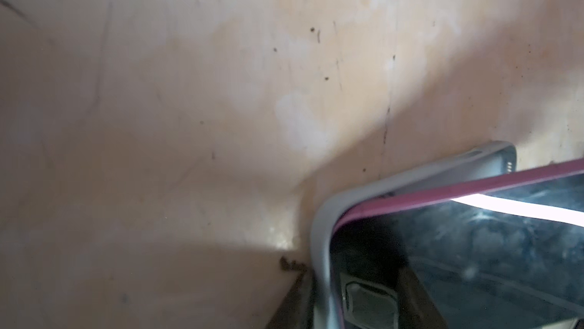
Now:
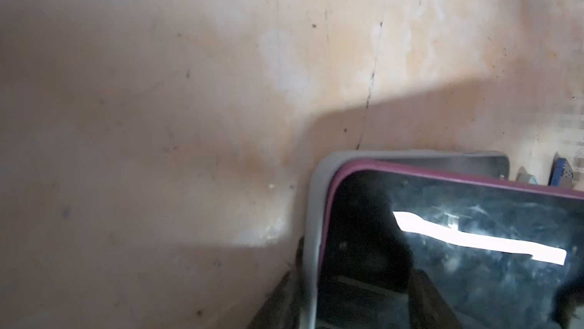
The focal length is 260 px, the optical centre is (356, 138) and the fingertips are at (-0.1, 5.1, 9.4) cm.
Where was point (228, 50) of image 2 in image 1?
[247, 124]
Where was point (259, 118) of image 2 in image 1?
[282, 179]
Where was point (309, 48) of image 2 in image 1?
[323, 101]
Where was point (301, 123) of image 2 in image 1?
[321, 175]
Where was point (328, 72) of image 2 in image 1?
[344, 120]
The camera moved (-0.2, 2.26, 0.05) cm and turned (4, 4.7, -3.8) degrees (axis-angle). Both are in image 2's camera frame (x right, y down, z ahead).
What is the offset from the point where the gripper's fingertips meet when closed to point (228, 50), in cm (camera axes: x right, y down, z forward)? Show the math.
Same point in image 1: (247, 124)
Lens distortion: small
With the camera's turn undone = (247, 124) rotated by (-4, -4.7, 3.8) degrees = (222, 134)
Parallax in y = 134 - 50 = 84 px
Pixels from centre = 134 - 138 = -4 px
Depth = (focal length * move down - pixels from centre * move ahead) / parallax = (260 * 2.26 - (-4) * 0.05) / 84 = (587.6 - (-0.2)) / 84 = 587.8 / 84 = 7.0 cm
Right of the camera ~ -3.5 cm
Down from the camera ~ -2.2 cm
Offset = (right, down, depth) - fingertips = (-3.5, -2.2, 7.0) - (-0.1, 5.1, 9.4) = (-3.4, -7.3, -2.4) cm
Would closing now pinch that exact spot? no
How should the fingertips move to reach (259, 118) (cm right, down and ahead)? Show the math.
Same point in image 1: (282, 179)
Lens distortion: small
With the camera's turn undone = (282, 179) rotated by (-4, -4.7, 3.8) degrees = (254, 193)
Parallax in y = 193 - 118 = 75 px
Pixels from centre = 193 - 138 = 55 px
Depth = (focal length * move down - pixels from centre * move ahead) / parallax = (260 * 2.26 - 55 * 0.05) / 75 = (587.6 - 2.75) / 75 = 584.85 / 75 = 7.8 cm
Right of the camera = (x - centre x) * depth / focal length = (259 - 356) * 7.8 / 260 = -2.9 cm
Down from the camera = (y - centre y) * depth / focal length = (118 - 138) * 7.8 / 260 = -0.6 cm
Offset = (right, down, depth) - fingertips = (-2.9, -0.6, 7.8) - (-0.1, 5.1, 9.4) = (-2.8, -5.7, -1.6) cm
Would closing now pinch that exact spot? no
